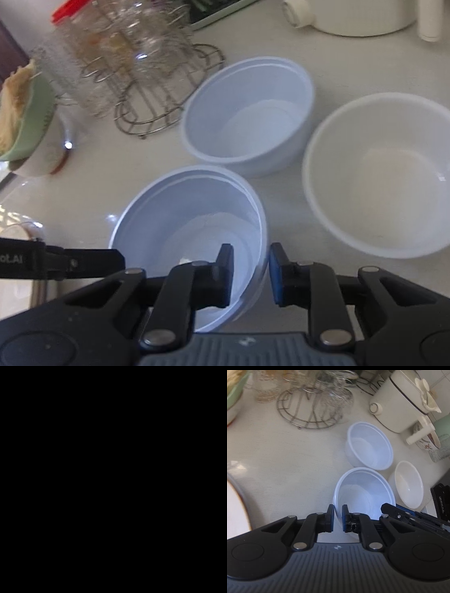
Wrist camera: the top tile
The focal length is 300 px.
The z-distance from the camera to the bowl at [22, 114] is 309 mm.
The extra depth of the surface at [139, 147] over the surface at [271, 310] is 160 mm.
The photo places the surface at [405, 39] at a depth of 258 mm.
